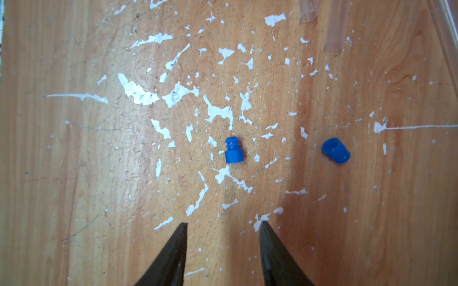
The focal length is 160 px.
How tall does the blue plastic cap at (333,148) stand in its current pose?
I'd say 0.015 m.
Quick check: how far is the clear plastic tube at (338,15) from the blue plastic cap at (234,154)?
Somewhere around 0.159 m.
